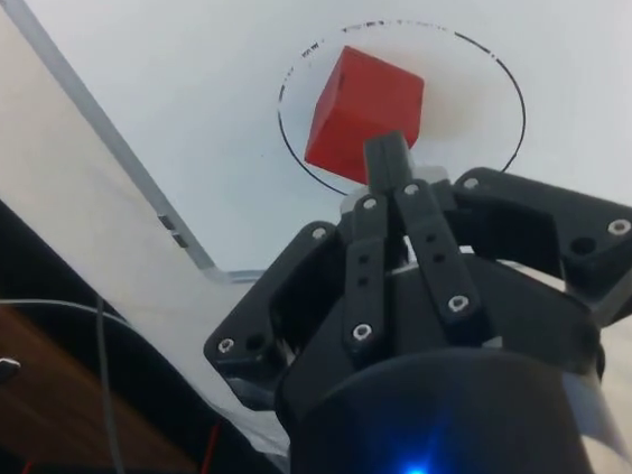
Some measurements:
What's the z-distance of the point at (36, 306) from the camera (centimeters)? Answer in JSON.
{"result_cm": 85.4}
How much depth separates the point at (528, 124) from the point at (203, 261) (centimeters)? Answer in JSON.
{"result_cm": 18.0}
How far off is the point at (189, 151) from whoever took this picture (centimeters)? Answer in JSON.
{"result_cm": 48.4}
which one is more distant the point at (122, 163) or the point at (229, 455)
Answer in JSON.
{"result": "point at (229, 455)"}
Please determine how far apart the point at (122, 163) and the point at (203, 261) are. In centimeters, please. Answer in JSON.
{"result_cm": 12.2}
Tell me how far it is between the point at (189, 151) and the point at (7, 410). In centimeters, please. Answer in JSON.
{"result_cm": 83.8}
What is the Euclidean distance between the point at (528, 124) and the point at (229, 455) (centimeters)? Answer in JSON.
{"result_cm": 93.6}
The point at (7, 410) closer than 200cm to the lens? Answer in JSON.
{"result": true}
